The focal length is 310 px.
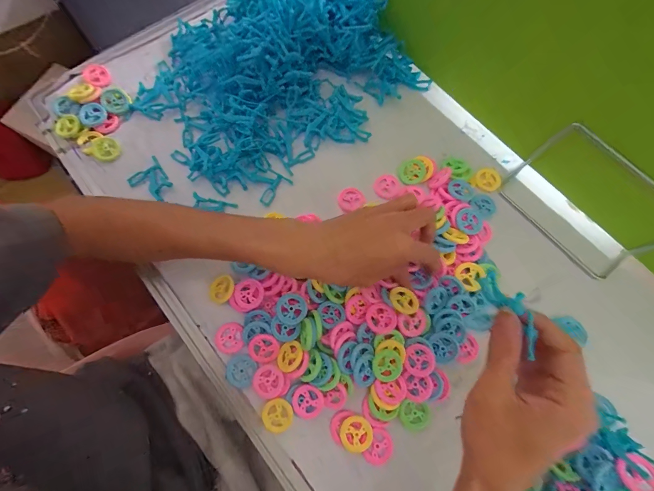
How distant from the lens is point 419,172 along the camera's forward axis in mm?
367

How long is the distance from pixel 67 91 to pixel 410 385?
0.529 meters

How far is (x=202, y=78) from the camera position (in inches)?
15.47

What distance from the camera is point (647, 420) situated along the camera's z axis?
0.347 meters

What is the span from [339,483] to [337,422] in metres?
0.054

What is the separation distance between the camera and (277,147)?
14.71 inches

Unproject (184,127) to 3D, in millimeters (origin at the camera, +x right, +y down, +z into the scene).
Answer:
(-177, -147, 390)

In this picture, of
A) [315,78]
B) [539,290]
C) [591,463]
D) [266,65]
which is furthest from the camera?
[539,290]

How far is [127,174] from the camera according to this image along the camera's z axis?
368 millimetres

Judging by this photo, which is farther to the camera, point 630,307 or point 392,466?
point 630,307

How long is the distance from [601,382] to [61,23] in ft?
4.460

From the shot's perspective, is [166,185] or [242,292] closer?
[242,292]

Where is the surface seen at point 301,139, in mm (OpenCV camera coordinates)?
(-31, -130, 383)

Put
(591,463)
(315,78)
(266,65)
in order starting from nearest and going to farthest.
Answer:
(591,463), (266,65), (315,78)

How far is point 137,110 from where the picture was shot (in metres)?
0.390

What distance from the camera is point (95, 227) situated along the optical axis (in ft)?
0.879

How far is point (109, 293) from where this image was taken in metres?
0.676

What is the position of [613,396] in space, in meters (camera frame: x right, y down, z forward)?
(0.340, 0.179, 0.373)

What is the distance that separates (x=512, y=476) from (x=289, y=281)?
0.743ft

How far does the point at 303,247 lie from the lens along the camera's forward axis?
256mm

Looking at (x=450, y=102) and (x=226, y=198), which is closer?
(x=226, y=198)

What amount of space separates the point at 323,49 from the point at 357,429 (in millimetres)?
427

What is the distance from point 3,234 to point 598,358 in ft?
2.041
